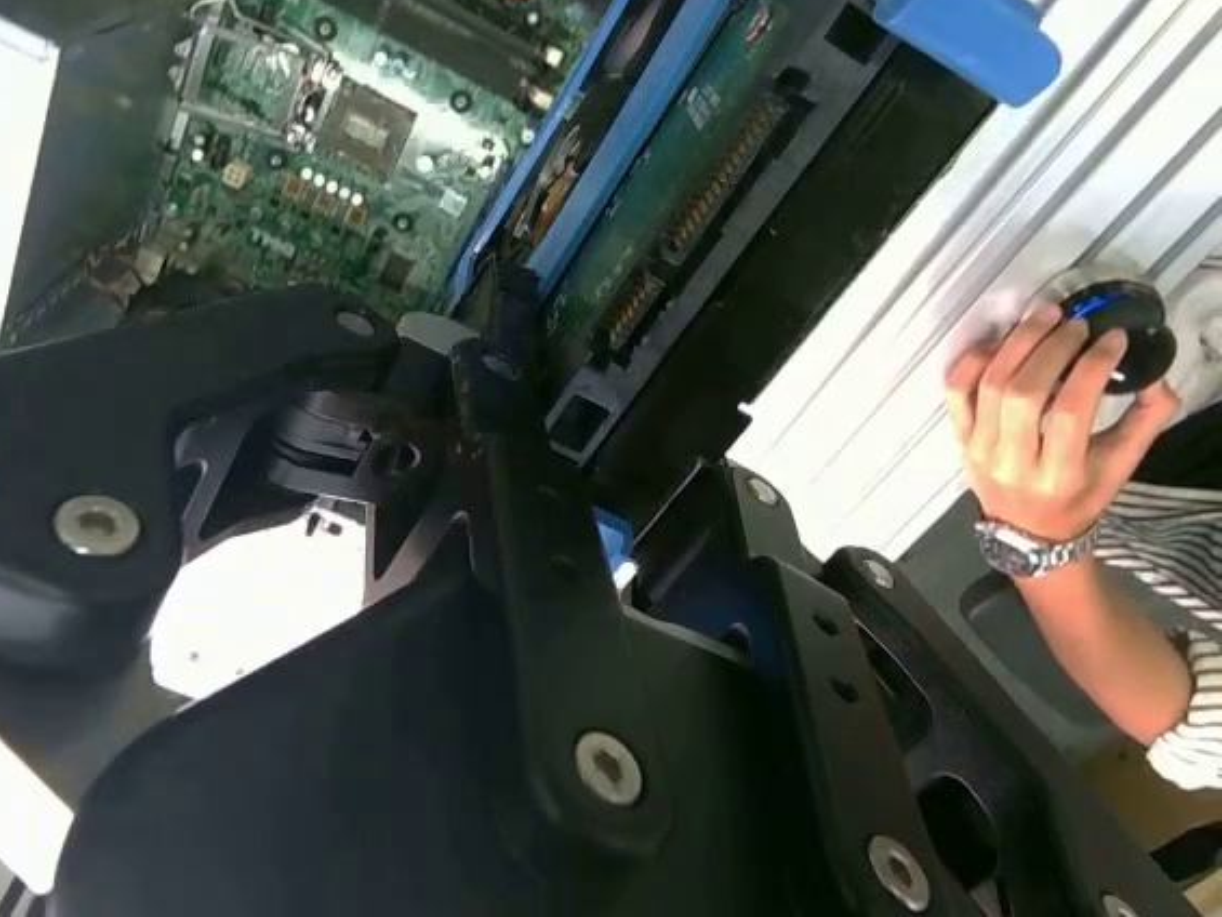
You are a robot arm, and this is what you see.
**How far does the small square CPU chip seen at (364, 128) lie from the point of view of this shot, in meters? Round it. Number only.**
0.45

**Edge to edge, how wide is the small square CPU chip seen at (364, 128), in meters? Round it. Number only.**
0.04

